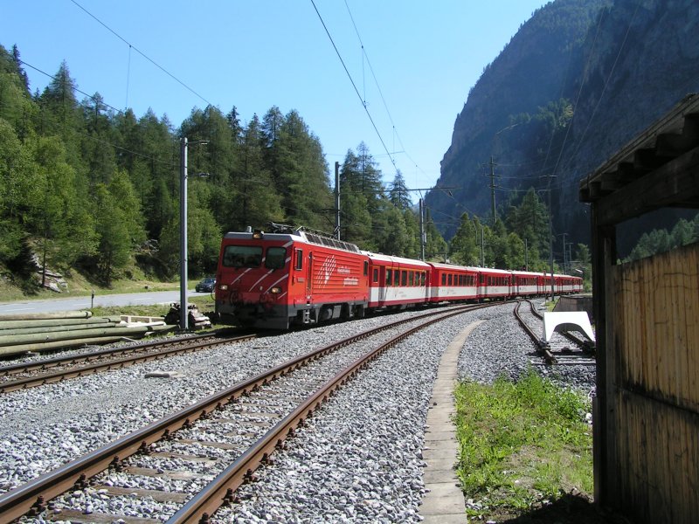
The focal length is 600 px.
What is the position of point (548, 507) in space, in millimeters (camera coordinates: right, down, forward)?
(1515, 1875, 4578)

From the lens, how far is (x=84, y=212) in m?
47.9

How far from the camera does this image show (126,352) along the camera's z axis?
12930mm

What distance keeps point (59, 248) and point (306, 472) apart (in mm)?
43104

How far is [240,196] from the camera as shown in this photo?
6359 cm

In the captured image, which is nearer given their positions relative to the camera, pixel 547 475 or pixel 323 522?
pixel 323 522

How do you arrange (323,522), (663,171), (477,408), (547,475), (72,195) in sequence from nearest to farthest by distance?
(663,171)
(323,522)
(547,475)
(477,408)
(72,195)

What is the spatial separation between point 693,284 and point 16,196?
152 ft

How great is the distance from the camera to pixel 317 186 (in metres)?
71.2

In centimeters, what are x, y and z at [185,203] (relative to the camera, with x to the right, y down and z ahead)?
(-503, -181, 1844)

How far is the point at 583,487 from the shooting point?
16.4ft

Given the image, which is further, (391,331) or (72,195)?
(72,195)

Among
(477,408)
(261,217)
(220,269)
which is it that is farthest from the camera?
(261,217)

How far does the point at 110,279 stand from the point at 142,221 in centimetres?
1402

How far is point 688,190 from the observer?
10.8ft

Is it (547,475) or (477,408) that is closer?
(547,475)

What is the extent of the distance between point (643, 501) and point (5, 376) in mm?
9509

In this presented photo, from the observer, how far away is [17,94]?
176ft

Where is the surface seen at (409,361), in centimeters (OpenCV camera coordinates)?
(123, 205, 1231)

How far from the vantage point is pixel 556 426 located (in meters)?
6.96

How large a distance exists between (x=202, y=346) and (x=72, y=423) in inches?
271

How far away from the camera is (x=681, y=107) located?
327 centimetres

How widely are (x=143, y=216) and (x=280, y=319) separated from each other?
5723 centimetres
